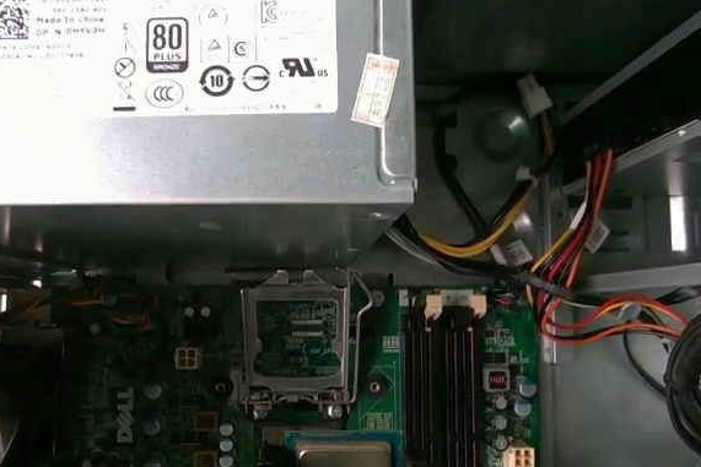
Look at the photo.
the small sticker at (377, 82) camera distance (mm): 101
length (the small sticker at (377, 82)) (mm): 15
